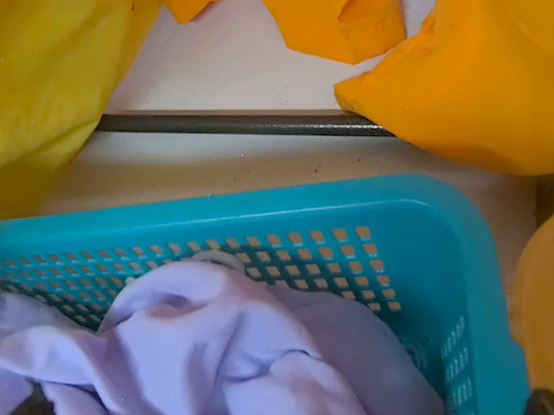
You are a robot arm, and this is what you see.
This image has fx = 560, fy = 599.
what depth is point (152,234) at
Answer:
It's about 28.5 centimeters away.
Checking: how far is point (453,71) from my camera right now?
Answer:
Its depth is about 29.3 centimeters.
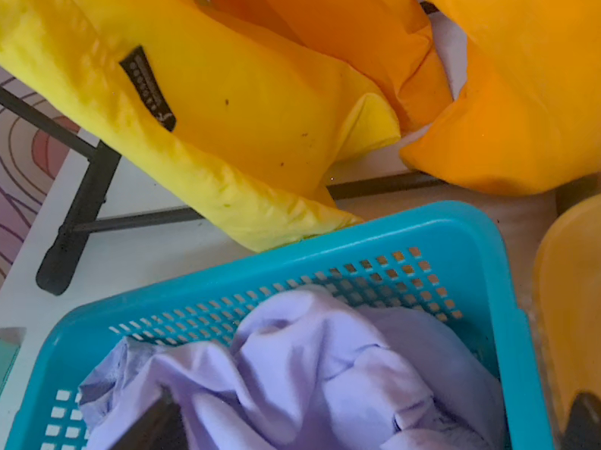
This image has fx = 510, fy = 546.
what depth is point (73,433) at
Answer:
It's about 43.1 centimeters away.
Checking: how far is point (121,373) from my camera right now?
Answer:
Its depth is about 41.1 centimeters.
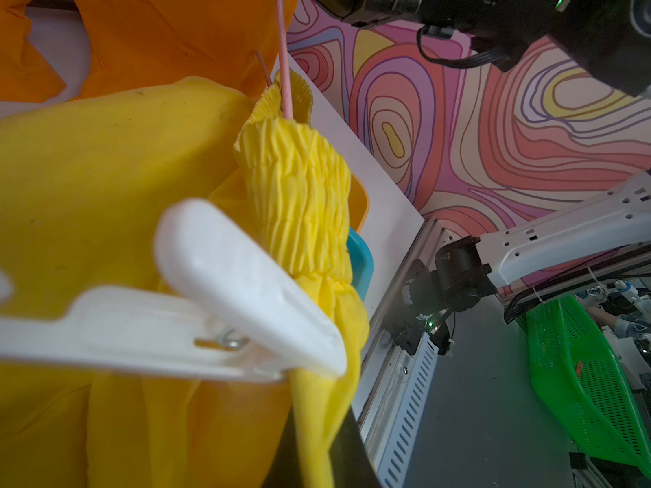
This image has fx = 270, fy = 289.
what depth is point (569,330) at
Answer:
It's about 81.8 centimeters away.
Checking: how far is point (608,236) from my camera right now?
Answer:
Its depth is about 33.0 centimeters.
